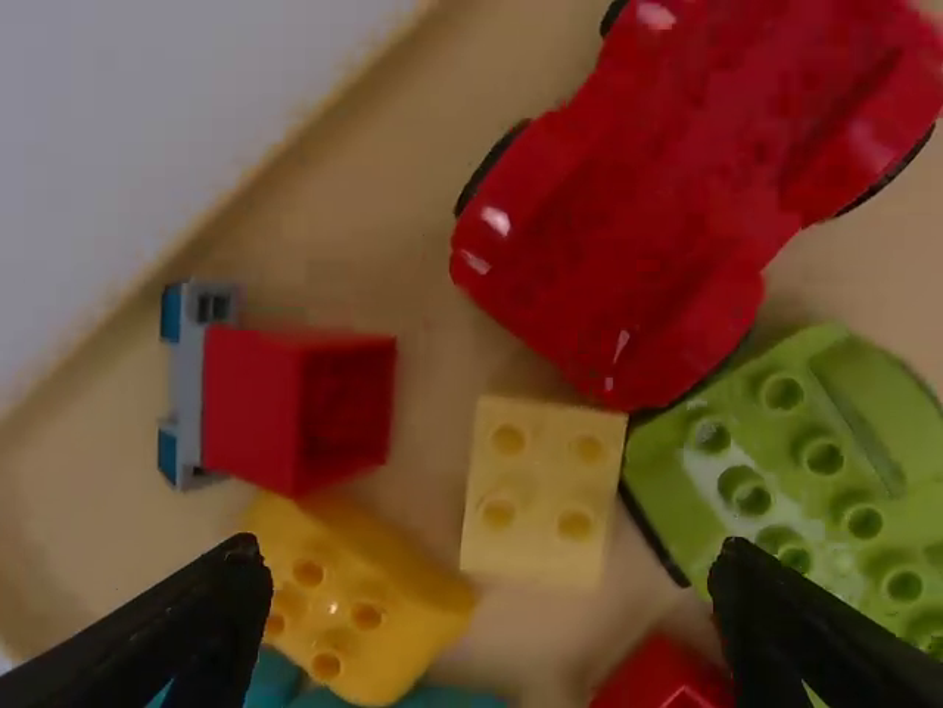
<question>Which half, bottom or top, does the grey axle occupy after the frame is given a three-quarter turn anticlockwise?</question>
<answer>Top</answer>
<question>If each half of the frame held a separate inventory, which half's inventory, left or right, would contain the grey axle?</question>
<answer>Left</answer>
<question>To slide the orange-yellow brick near x=358, y=596 toward the pale yellow two-by-two brick near x=542, y=490, which way do I push it, right or left, from the camera's view?</question>
<answer>Right</answer>
<question>Were the orange-yellow brick near x=358, y=596 and the pale yellow two-by-two brick near x=542, y=490 swapped, would the camera then see the orange-yellow brick near x=358, y=596 to the left or right of the pale yellow two-by-two brick near x=542, y=490?</question>
<answer>Right</answer>
